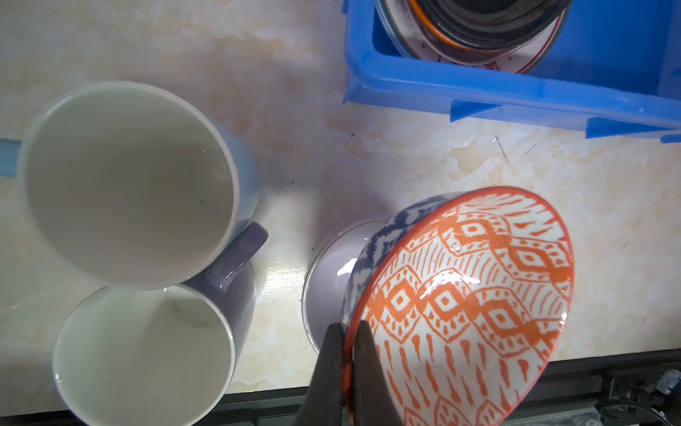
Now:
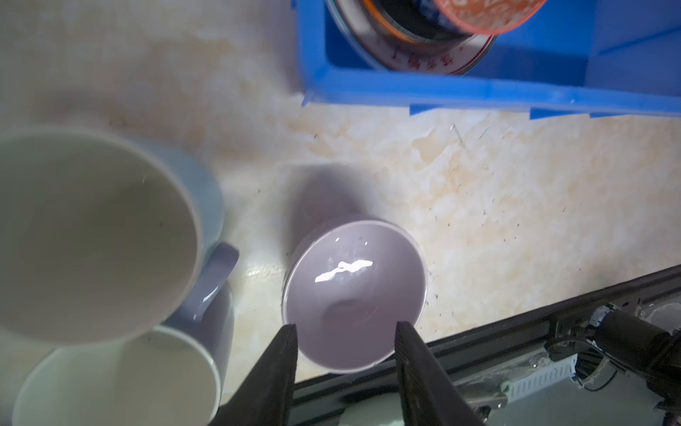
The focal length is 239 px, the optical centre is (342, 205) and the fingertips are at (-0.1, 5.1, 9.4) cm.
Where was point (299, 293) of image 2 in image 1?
[320, 286]
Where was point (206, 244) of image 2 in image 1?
[240, 217]
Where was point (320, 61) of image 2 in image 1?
[366, 46]
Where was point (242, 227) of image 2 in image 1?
[273, 215]
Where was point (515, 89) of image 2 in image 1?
[573, 91]
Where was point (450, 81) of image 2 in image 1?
[500, 77]
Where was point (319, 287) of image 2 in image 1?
[340, 280]
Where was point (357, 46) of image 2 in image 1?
[402, 47]
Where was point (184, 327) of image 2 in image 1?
[210, 294]
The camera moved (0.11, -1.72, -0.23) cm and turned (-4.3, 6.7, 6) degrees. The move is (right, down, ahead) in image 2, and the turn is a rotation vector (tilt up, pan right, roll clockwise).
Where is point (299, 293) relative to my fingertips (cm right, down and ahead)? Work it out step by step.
Match in image 1: (320, 286)
Lens distortion: small
With the camera's turn undone = (320, 286) rotated by (4.3, -6.7, -6) degrees = (300, 271)
Disparity in y = 271 - 293 = -22 px
Pixels from centre = 271 - 205 = 66 px
Depth = (focal length * move down - pixels from centre * move ahead) / disparity = (239 * (-1.72) - 66 * (-0.23)) / (-22) = (-411.08 - (-15.18)) / (-22) = -395.9 / (-22) = 18.0 cm
Right of the camera ~ -3.3 cm
Down from the camera ~ 6.2 cm
Offset = (right, down, depth) - fingertips = (-3.3, 6.2, 18.0) - (-0.1, 5.1, 9.4) = (-3.2, 1.1, 8.6) cm
Between the fingers? no
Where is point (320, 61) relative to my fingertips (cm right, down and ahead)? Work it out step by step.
Match in image 1: (366, 46)
Lens distortion: small
With the camera's turn undone = (366, 46) rotated by (4.3, -6.7, -6) degrees = (320, 19)
Disparity in y = 19 - 61 = -42 px
Pixels from centre = 19 - 205 = -186 px
Depth = (focal length * move down - pixels from centre * move ahead) / disparity = (239 * (-1.72) - (-186) * (-0.23)) / (-42) = (-411.08 - 42.78) / (-42) = -453.86 / (-42) = 10.8 cm
Right of the camera ~ -1.0 cm
Down from the camera ~ -6.1 cm
Offset = (right, down, depth) - fingertips = (-1.0, -6.1, 10.8) - (-0.1, 5.1, 9.4) = (-0.9, -11.2, 1.4) cm
Between the fingers? no
